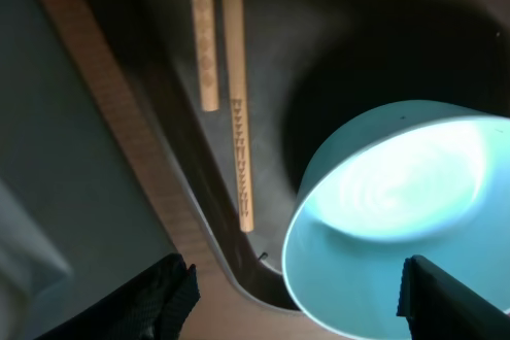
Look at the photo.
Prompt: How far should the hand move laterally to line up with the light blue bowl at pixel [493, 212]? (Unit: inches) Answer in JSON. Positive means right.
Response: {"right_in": 4.0}

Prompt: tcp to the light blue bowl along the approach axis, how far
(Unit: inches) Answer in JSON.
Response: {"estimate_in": 2.7}

